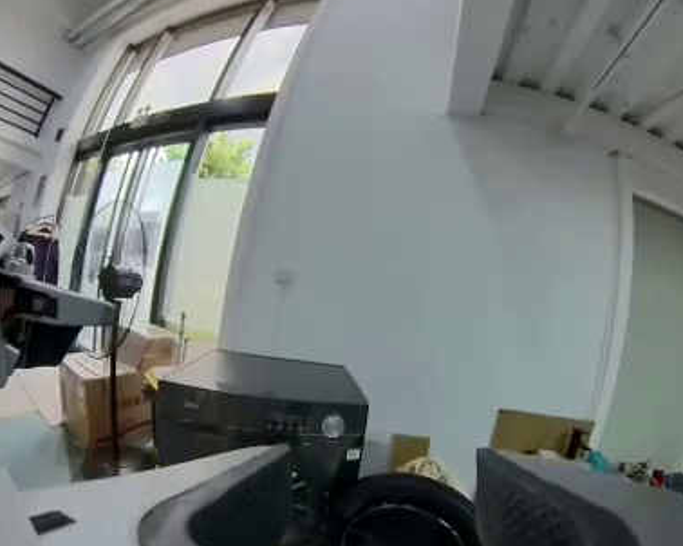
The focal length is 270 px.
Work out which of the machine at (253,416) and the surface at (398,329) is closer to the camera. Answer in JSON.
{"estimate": "machine at (253,416)"}
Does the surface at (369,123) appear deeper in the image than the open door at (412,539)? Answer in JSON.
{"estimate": true}
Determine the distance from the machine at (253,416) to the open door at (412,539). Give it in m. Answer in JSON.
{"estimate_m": 0.54}
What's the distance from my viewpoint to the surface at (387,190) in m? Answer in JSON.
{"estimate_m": 1.55}
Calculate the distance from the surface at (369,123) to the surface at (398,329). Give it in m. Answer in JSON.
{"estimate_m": 1.28}
